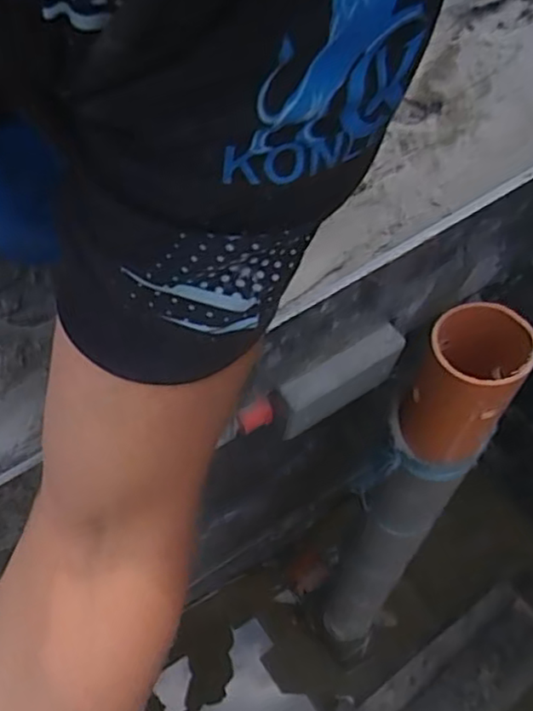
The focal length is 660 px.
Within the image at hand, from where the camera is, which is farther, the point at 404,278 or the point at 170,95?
the point at 404,278

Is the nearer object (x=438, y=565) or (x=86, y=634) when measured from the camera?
(x=86, y=634)

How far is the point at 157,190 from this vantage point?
20.1cm

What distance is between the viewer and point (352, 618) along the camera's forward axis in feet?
3.712

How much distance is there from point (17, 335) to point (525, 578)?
1.352m

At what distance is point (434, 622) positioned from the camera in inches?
75.08

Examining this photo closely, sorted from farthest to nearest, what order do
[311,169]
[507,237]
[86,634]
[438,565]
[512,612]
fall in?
[438,565] > [512,612] > [507,237] > [86,634] > [311,169]

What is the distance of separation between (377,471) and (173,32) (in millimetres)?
606

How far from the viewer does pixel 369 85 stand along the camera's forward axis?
7.81 inches

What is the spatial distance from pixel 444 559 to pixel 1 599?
156.7cm

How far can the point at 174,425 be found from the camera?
0.247m

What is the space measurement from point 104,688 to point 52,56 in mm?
233

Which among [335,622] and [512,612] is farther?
[512,612]

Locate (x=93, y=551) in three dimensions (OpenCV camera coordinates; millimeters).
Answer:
(-75, 85, 271)

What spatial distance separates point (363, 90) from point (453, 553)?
5.234ft

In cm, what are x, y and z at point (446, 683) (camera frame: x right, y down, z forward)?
(35.3, 64.8, 127.4)

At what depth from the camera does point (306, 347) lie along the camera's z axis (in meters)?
0.511

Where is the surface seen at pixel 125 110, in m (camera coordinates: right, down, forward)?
(-0.039, -0.065, 0.186)

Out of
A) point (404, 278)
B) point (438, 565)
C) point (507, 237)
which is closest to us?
point (404, 278)

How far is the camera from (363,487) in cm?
75.3

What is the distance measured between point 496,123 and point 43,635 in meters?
0.536

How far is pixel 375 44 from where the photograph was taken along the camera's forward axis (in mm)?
192

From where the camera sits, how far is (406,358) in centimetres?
63.5
